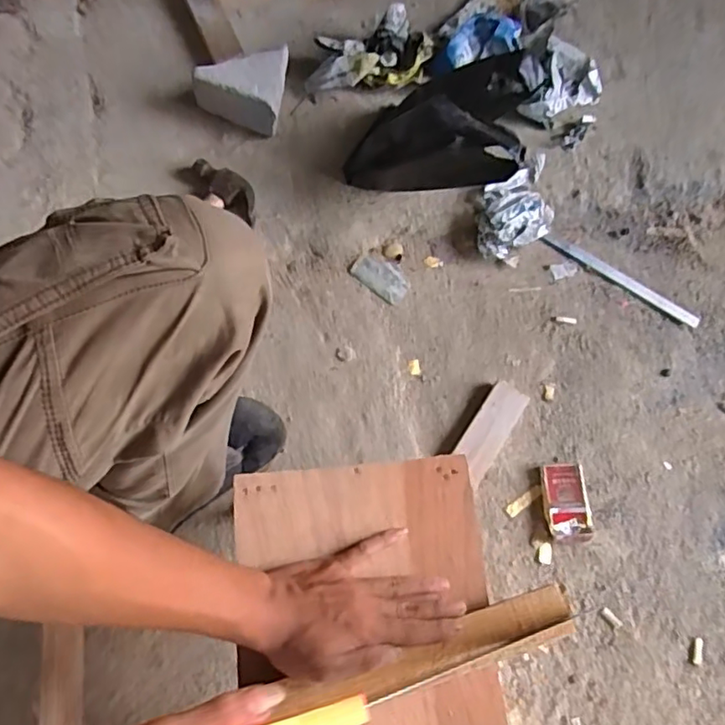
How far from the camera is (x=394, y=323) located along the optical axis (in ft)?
2.78

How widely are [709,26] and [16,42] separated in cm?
120.3

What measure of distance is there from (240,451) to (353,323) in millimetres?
242

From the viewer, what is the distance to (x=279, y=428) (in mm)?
769

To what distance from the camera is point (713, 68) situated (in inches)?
40.23

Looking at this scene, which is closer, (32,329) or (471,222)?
(32,329)

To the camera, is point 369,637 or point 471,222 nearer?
point 369,637

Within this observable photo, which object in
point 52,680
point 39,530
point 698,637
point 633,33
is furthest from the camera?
point 633,33

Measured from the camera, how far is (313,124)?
89.6 centimetres

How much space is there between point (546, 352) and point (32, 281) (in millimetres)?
705

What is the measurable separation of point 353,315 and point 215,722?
59.9cm

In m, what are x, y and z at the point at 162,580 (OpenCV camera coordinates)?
(-0.126, 0.137, 0.365)

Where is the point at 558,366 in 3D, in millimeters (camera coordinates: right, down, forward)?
(283, 6, 847)

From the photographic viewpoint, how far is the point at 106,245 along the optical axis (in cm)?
31.5

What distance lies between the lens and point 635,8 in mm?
1051

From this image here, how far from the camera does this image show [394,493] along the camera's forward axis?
21.59 inches

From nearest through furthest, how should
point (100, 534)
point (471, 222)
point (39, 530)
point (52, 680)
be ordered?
1. point (39, 530)
2. point (100, 534)
3. point (52, 680)
4. point (471, 222)

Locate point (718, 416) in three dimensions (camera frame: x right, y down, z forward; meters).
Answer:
(0.503, 0.077, 0.837)

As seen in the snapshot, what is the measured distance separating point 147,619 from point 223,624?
0.06 meters

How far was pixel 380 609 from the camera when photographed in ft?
1.59

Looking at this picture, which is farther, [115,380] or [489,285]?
[489,285]

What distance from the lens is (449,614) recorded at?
19.39 inches
